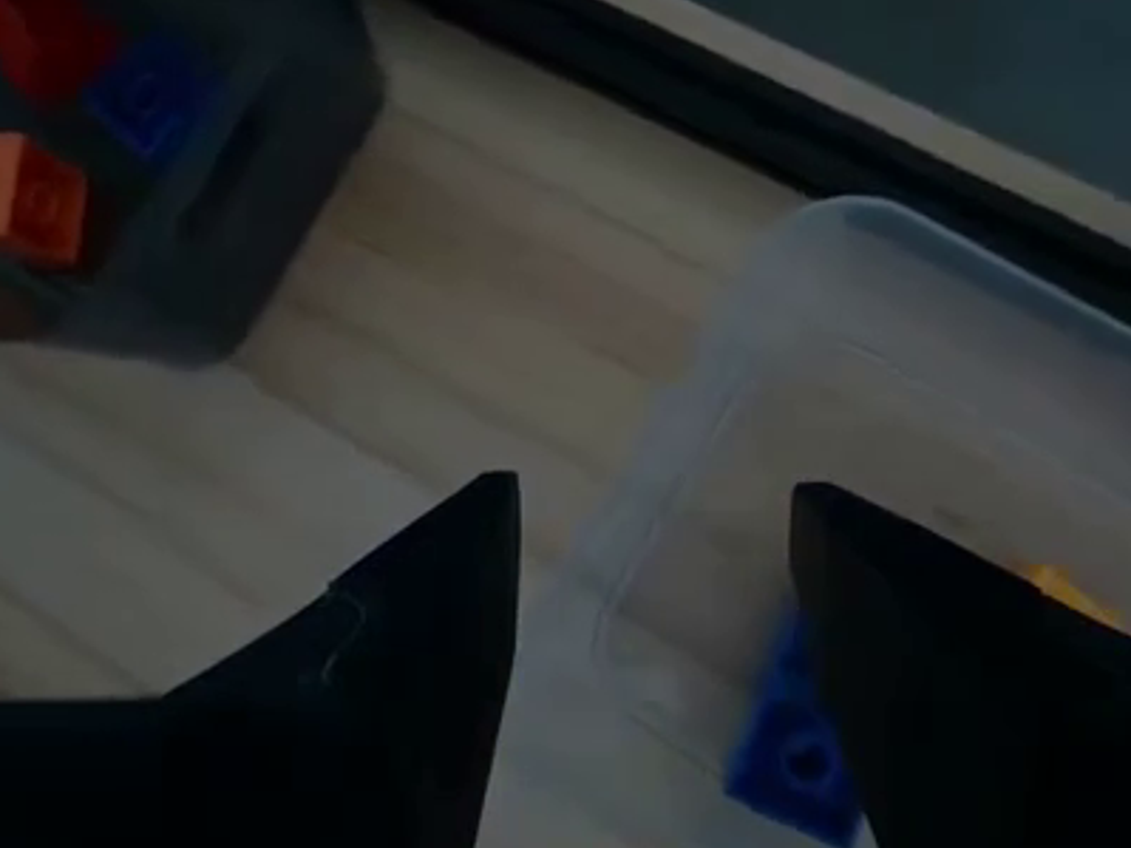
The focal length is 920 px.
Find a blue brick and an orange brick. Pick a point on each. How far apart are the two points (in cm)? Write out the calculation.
Blue brick: at (145, 97), depth ~ 28.1 cm
Orange brick: at (18, 188), depth ~ 26.8 cm
Gap in the image plane ~ 4.4 cm
Depth gap = 28.1 - 26.8 = 1.3 cm
Total distance = sqrt(gap in the image plane**2 + depth gap**2) = sqrt(4.4**2 + 1.3**2) = 4.6 cm
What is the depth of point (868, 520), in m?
0.09
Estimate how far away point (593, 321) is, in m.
0.28
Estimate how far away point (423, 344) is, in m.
0.28
